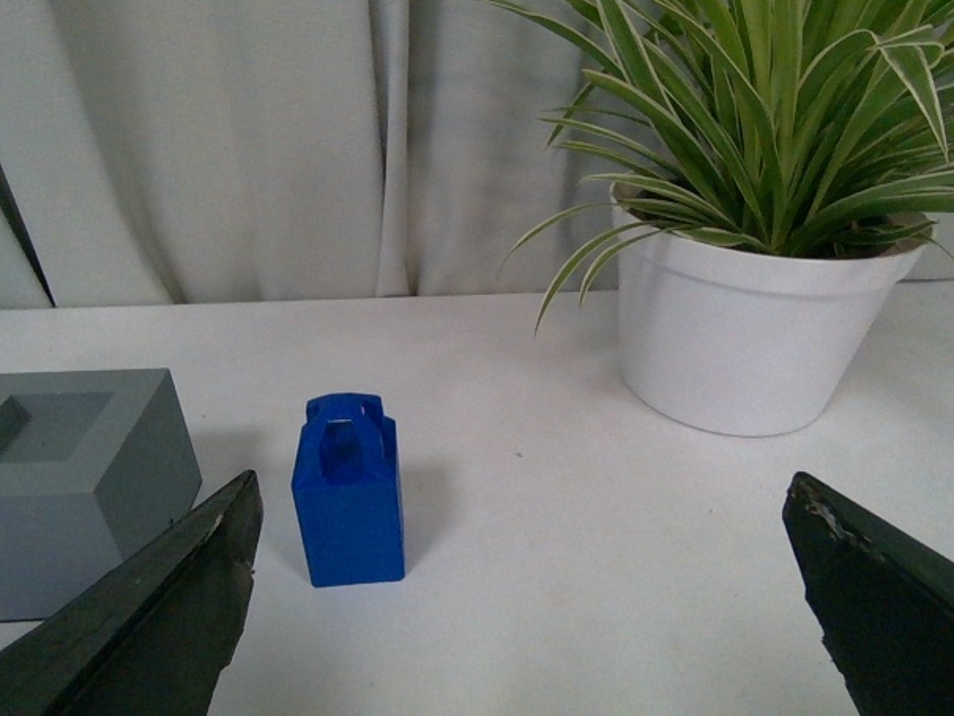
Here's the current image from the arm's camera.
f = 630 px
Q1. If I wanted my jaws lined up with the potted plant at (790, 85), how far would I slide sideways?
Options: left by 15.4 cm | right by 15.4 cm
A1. right by 15.4 cm

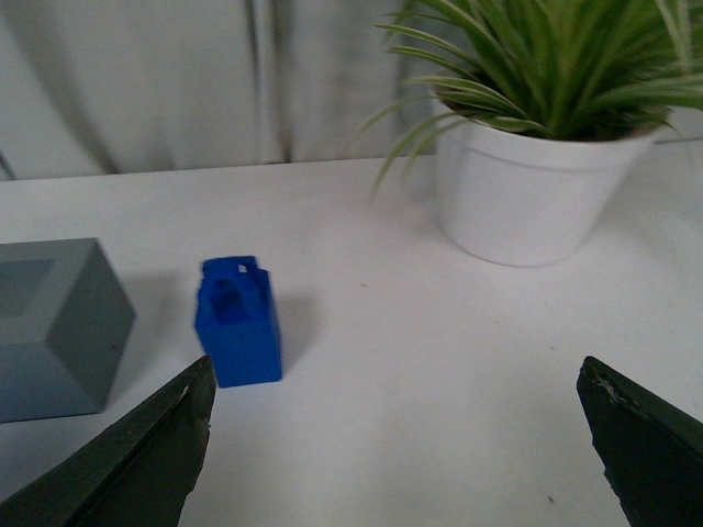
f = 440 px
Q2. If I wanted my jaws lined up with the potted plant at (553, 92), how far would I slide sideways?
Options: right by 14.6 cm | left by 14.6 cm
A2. right by 14.6 cm

